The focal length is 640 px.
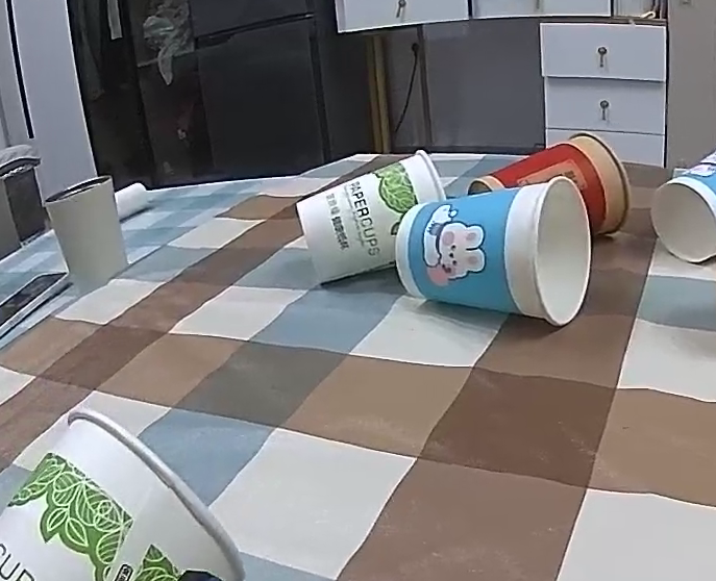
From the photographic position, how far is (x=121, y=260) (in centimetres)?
76.0

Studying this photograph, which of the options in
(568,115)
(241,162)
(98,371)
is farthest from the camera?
(241,162)

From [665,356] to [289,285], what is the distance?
0.798 ft

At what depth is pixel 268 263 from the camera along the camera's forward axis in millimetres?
470

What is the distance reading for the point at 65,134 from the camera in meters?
3.09

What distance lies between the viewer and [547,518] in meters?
0.20

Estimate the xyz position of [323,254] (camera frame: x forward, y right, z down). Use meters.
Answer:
(0.391, -0.021, -0.022)

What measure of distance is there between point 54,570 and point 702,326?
0.30 meters

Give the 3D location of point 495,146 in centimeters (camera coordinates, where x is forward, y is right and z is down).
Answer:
(228.1, 48.4, -54.0)

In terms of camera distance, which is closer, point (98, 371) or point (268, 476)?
point (268, 476)

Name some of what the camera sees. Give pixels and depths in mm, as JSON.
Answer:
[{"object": "checked tablecloth", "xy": [574, 478], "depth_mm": 210}]

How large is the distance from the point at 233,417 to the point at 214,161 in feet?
7.90

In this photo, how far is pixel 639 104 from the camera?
154.9 centimetres

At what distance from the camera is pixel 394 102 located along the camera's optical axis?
2.42m

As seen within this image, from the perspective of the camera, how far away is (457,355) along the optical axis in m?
0.30

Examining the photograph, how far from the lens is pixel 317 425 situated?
27.0cm

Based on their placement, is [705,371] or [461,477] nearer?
[461,477]

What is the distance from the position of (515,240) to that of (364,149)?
2178mm
